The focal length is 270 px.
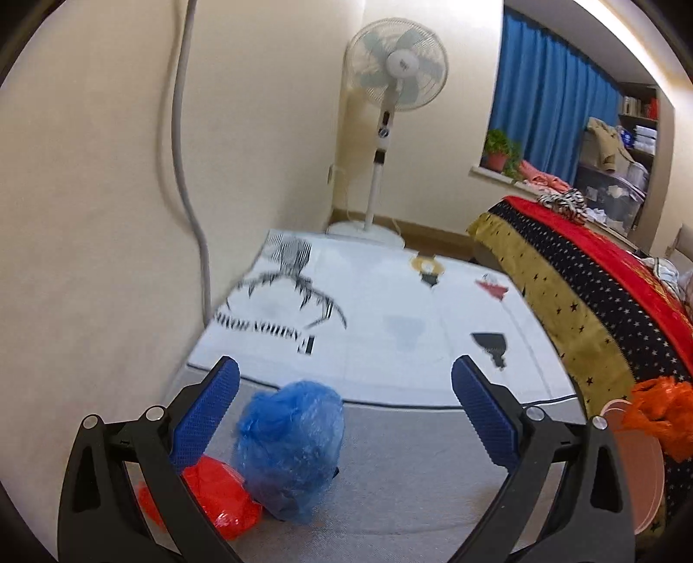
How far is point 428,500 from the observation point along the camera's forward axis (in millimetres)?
150

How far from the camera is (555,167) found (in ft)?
5.427

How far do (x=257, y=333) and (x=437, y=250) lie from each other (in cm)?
128.3

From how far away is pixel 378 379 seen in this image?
0.255 meters

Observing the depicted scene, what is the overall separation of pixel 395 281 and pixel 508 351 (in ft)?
0.657

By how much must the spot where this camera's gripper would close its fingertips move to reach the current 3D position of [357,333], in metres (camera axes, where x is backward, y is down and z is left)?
(-0.177, 0.023, -0.012)

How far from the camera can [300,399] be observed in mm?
163

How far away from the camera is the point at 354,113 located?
46.65 inches

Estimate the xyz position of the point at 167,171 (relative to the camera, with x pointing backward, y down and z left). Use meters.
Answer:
(-0.161, -0.088, 0.141)

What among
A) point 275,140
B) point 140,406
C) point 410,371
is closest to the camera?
point 140,406

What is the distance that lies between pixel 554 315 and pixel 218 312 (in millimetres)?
734

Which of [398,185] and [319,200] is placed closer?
[319,200]

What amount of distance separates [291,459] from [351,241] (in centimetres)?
39.6

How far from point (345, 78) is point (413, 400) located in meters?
1.230

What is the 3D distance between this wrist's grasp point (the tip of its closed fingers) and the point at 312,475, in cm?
8.8

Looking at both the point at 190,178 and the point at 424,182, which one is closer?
the point at 190,178

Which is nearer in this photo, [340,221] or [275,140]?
[275,140]

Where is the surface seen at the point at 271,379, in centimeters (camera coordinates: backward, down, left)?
(-23.3, 9.1, 7.1)

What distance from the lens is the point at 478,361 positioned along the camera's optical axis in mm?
287

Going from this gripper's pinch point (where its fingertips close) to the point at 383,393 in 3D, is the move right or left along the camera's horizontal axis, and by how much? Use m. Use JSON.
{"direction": "right", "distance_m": 0.034}

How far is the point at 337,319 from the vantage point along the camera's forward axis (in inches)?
12.71

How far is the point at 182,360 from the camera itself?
227 millimetres

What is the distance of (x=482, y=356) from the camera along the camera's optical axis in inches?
11.54

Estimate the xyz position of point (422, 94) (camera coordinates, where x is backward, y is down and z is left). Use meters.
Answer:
(-0.892, -0.800, -0.319)

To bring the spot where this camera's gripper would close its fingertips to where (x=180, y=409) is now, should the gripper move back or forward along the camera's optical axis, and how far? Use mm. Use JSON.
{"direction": "back", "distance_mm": 63}

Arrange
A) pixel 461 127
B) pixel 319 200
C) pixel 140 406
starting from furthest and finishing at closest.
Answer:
pixel 461 127 → pixel 319 200 → pixel 140 406

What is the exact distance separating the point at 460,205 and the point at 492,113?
1.008 metres
